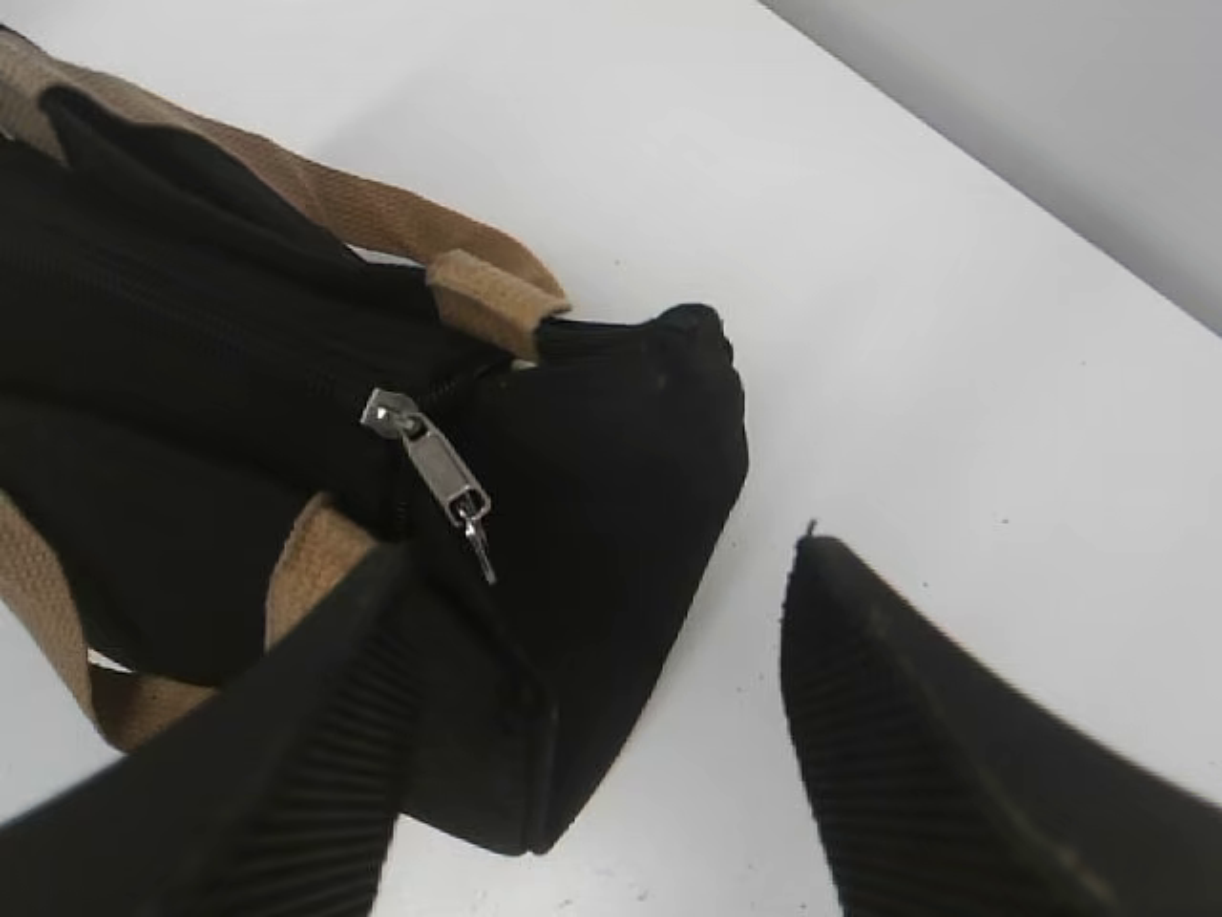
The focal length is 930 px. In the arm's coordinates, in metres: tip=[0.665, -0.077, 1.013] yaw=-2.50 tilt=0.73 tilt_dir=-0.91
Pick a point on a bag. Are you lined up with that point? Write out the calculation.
Bag: pixel (243, 405)
Where the gripper would land if lowered vertically: (603, 680)
Error right in the image ≈ -0.071 m
Error up in the image ≈ 0.047 m
Image right, in the arm's axes = (cos(yaw), sin(yaw)) = (cos(-2.50), sin(-2.50)) = (-0.801, -0.598)
Image up, in the arm's axes = (-sin(yaw), cos(yaw)) = (0.598, -0.801)
Move = error right · image right + error up · image up = -0.071 · (-0.801, -0.598) + 0.047 · (0.598, -0.801) = (0.085, 0.005) m
New position = tip + move = (0.665, -0.077) + (0.085, 0.005) = (0.750, -0.072) m
Distance to move = √(0.085² + 0.005²) = 0.085 m
Lined up (within 0.02 m)? 0.085 ≥ 0.02, so no
